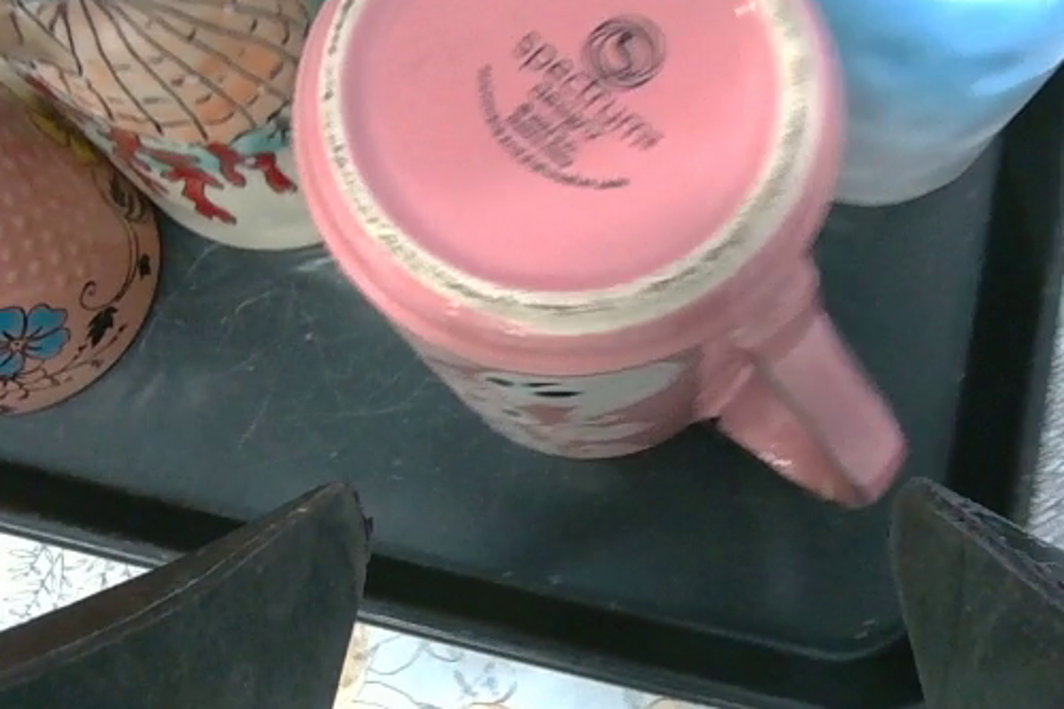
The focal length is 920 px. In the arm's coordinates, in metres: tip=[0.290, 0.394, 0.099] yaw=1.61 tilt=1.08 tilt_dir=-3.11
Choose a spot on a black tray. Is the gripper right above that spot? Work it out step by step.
Black tray: pixel (650, 569)
Spot straight below the gripper: (627, 531)
Error right in the image ≈ 0.006 m
Error up in the image ≈ -0.009 m
Image right, in the arm's axes = (cos(yaw), sin(yaw)) = (cos(1.61), sin(1.61)) = (-0.039, 0.999)
Image up, in the arm's axes = (-sin(yaw), cos(yaw)) = (-0.999, -0.039)
Move = error right × image right + error up × image up = 0.006 × (-0.039, 0.999) + (-0.009) × (-0.999, -0.039) = (0.009, 0.006) m
New position = tip + move = (0.290, 0.394) + (0.009, 0.006) = (0.299, 0.400) m
Distance to move = √(0.009² + 0.006²) = 0.011 m
Lined up (within 0.02 m)? 0.011 < 0.02, so yes
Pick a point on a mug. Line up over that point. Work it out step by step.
Mug: pixel (567, 88)
Spot straight below the gripper: (627, 531)
Error right in the image ≈ -0.009 m
Error up in the image ≈ 0.061 m
Image right, in the arm's axes = (cos(yaw), sin(yaw)) = (cos(1.61), sin(1.61)) = (-0.039, 0.999)
Image up, in the arm's axes = (-sin(yaw), cos(yaw)) = (-0.999, -0.039)
Move = error right × image right + error up × image up = -0.009 × (-0.039, 0.999) + 0.061 × (-0.999, -0.039) = (-0.061, -0.011) m
New position = tip + move = (0.290, 0.394) + (-0.061, -0.011) = (0.229, 0.383) m
Distance to move = √((-0.061)² + (-0.011)²) = 0.062 m
Lined up before moving (within 0.02 m)? 0.062 ≥ 0.02, so no
